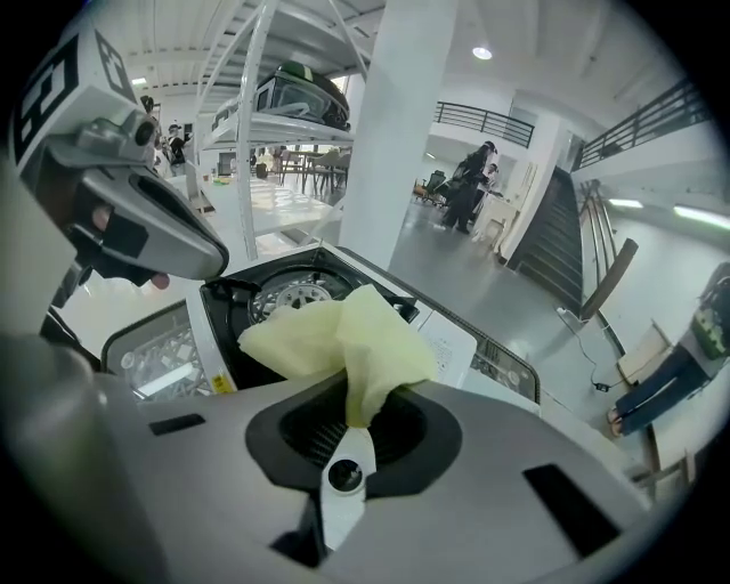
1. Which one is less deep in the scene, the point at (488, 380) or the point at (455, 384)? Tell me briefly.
The point at (455, 384) is nearer the lens.
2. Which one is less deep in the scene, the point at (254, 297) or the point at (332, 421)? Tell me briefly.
The point at (332, 421) is nearer the lens.
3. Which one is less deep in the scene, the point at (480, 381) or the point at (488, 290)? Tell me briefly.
The point at (480, 381) is nearer the lens.
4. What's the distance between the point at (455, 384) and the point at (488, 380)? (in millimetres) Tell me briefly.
It's about 110 mm.
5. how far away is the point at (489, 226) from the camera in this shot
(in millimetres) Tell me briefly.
I'd say 2368 mm.
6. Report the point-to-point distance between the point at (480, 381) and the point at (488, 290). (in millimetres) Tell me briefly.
Roughly 1744 mm.
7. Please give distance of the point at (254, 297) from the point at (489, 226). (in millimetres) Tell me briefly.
About 3260 mm apart.
